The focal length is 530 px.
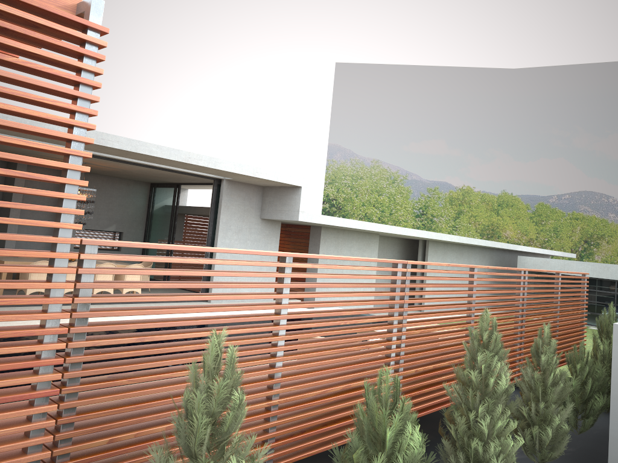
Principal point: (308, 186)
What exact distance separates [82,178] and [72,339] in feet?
44.1

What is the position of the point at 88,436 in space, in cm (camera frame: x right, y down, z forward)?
(-135, 153, 327)

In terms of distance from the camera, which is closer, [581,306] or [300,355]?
[300,355]

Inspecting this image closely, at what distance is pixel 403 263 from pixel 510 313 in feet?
10.1

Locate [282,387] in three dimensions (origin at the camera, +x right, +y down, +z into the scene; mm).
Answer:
(-219, 1672, 4441)

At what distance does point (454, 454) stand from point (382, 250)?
1703 centimetres

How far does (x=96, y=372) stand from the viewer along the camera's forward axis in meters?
3.20

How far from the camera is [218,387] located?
2.77m

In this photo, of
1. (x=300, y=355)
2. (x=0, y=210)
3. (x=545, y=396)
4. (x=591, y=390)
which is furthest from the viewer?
(x=0, y=210)

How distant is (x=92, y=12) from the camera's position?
3206 millimetres

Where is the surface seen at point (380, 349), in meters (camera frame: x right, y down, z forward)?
(0.75, 1.71, 5.60)

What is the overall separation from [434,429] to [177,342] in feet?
23.0

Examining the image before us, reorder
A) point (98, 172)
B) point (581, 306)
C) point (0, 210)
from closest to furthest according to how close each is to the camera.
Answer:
1. point (581, 306)
2. point (0, 210)
3. point (98, 172)

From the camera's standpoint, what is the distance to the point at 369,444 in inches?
162

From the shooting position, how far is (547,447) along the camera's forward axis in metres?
6.55

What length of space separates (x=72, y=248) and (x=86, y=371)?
43.7 feet

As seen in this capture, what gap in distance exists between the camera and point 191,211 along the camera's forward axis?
57.1ft

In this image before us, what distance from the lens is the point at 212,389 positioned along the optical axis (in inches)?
109

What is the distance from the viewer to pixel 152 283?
352cm

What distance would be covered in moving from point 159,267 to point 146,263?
6.87ft

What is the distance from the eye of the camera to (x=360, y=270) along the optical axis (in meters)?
18.8

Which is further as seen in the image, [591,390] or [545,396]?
[591,390]

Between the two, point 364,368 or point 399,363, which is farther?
point 399,363
